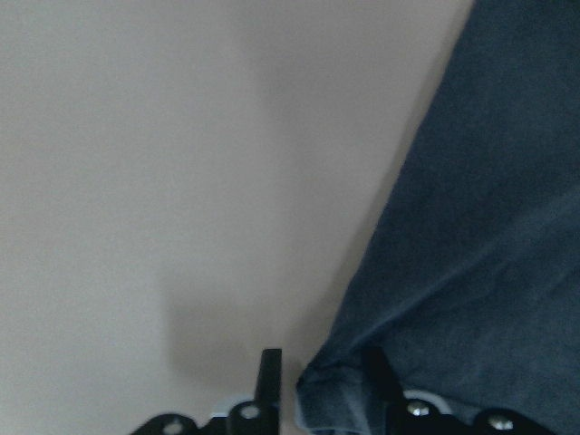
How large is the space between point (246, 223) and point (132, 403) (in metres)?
0.083

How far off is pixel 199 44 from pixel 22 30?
0.222ft

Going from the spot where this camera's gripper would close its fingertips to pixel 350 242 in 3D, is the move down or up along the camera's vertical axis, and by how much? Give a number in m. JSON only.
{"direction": "up", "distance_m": 0.048}

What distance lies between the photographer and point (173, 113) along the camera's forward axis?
165 millimetres

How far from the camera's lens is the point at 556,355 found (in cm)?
17.0

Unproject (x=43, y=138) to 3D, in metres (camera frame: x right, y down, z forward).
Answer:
(-0.096, -0.030, 0.161)

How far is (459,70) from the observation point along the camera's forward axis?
168 millimetres

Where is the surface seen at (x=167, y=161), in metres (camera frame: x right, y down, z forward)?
(-0.050, -0.022, 0.165)

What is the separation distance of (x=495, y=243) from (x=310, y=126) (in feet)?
0.286

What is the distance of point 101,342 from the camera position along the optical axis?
0.535 feet

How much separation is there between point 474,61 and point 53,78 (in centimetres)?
16.5

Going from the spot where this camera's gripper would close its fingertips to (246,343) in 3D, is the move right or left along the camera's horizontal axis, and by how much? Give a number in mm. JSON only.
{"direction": "left", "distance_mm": 31}

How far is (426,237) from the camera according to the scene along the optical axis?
0.550 ft

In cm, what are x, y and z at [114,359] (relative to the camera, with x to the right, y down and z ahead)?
(-7.0, 5.6, 16.3)

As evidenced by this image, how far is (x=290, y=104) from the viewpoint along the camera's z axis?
169 mm

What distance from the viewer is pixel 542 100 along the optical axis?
166 mm

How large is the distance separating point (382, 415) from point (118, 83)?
151mm

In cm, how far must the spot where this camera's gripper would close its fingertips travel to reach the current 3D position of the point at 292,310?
2.6

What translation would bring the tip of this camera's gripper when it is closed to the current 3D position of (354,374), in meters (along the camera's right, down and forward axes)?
(0.012, 0.004, 0.005)

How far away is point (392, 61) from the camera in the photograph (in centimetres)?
17.3

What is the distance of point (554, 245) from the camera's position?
6.68 inches

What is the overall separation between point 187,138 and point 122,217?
4.0cm
